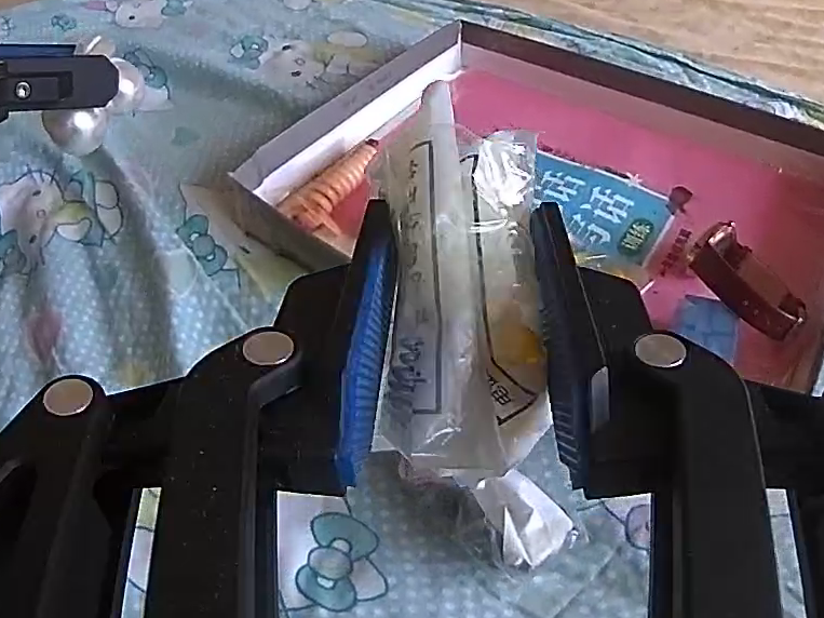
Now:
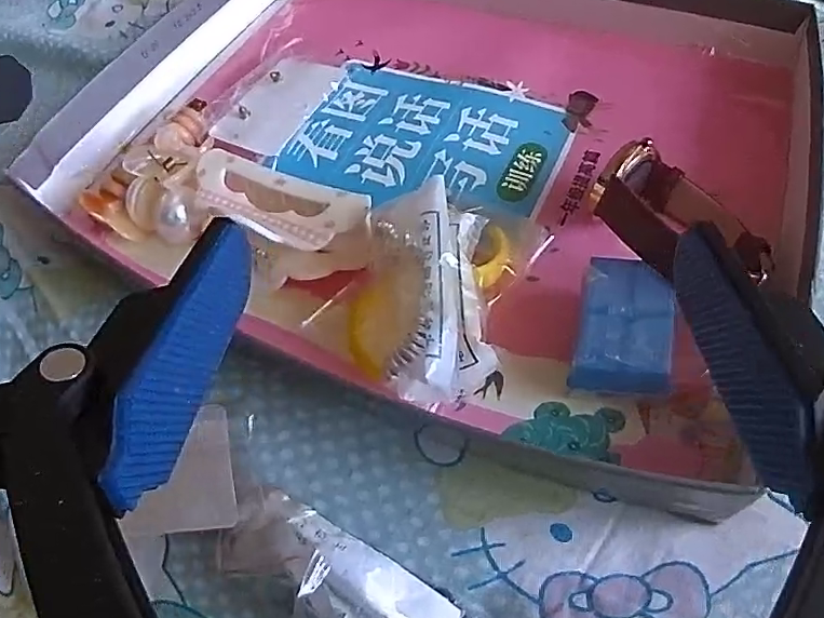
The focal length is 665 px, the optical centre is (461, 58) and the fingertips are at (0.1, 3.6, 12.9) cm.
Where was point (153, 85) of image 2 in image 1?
[346, 131]
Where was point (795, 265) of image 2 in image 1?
[820, 325]
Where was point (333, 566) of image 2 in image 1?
[495, 475]
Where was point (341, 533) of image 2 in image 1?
[498, 458]
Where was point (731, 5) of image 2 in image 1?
[798, 136]
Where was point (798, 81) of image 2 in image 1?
out of view
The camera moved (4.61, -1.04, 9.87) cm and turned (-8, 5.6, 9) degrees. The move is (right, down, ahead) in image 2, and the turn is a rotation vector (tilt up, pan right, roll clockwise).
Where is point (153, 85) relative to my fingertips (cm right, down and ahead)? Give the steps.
In image 1: (346, 131)
Lens distortion: too large to triangulate
Estimated depth ~ 31.1 cm
Right of the camera ~ -15.6 cm
Down from the camera ~ 1.4 cm
Offset = (right, down, depth) - fingertips = (-15.6, 1.4, 31.1) - (0.1, 3.6, 12.9) = (-15.7, -2.2, 18.2) cm
Is that point where the fingertips would close? no
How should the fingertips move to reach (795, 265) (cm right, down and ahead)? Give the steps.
In image 1: (820, 325)
Lens distortion: too large to triangulate
Estimated depth ~ 19.5 cm
Right of the camera ~ 11.2 cm
Down from the camera ~ 6.9 cm
Offset = (right, down, depth) - fingertips = (11.2, 6.9, 19.5) - (0.1, 3.6, 12.9) = (11.1, 3.3, 6.6) cm
Is that point where the fingertips would close? no
